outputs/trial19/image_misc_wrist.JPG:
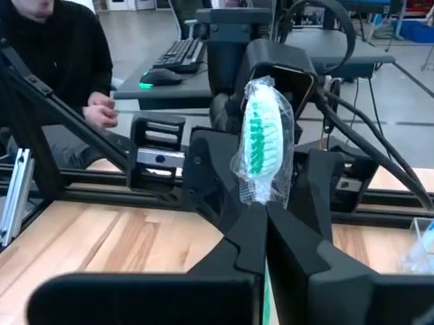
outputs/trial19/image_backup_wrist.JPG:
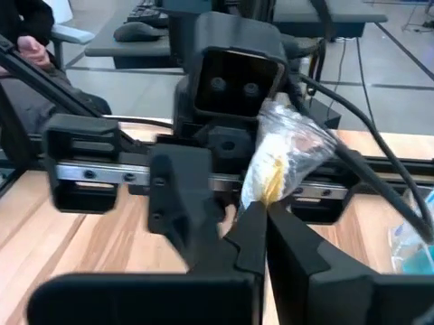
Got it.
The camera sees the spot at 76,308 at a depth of 1.4 in.
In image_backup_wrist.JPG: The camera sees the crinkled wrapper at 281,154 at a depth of 4.3 in.
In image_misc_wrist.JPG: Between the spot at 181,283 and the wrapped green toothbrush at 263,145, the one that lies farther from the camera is the wrapped green toothbrush at 263,145.
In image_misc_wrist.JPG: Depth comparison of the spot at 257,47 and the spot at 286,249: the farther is the spot at 257,47.
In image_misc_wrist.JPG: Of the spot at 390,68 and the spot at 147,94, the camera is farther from the spot at 390,68.
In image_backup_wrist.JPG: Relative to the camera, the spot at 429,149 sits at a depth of 20.7 in.
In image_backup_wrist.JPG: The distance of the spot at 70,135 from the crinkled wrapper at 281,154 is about 4.0 in.
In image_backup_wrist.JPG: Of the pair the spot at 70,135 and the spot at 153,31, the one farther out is the spot at 153,31.
